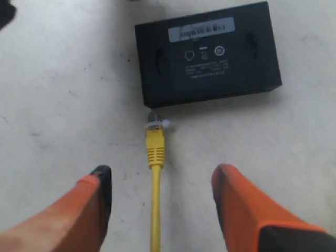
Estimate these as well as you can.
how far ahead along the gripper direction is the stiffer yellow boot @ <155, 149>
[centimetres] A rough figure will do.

4 cm

